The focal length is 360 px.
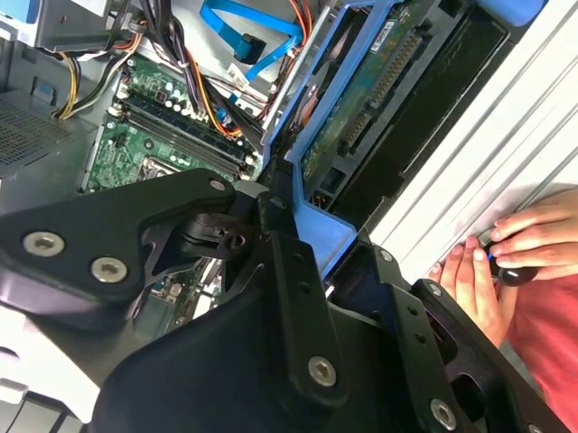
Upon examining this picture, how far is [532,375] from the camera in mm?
631

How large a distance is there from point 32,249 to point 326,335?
2.32 inches

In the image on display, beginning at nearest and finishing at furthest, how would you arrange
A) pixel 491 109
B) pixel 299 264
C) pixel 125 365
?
1. pixel 125 365
2. pixel 299 264
3. pixel 491 109

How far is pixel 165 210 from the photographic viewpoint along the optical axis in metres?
0.09

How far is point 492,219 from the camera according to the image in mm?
452

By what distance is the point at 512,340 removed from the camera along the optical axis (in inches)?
25.78

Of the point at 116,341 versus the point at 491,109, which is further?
the point at 491,109

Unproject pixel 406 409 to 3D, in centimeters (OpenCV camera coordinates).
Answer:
(2.3, 3.9, 7.0)

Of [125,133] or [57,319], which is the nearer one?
[57,319]

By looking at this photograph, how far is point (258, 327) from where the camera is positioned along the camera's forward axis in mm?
79

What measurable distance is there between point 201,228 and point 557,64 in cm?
43.0

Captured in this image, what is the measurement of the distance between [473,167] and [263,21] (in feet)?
0.98

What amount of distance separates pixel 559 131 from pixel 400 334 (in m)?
0.44

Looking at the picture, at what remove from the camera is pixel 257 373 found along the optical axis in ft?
0.23

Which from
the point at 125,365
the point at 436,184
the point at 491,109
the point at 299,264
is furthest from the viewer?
the point at 436,184

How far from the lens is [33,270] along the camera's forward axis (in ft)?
0.20

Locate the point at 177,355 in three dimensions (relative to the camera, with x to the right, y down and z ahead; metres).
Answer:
(-0.020, 0.026, 0.065)

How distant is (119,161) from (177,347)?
392mm

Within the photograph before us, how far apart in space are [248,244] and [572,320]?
2.072 feet

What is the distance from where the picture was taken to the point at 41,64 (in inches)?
14.55

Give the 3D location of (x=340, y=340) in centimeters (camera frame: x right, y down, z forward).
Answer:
(1.3, 3.0, 8.5)

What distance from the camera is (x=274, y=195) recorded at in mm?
128

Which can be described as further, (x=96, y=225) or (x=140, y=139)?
(x=140, y=139)
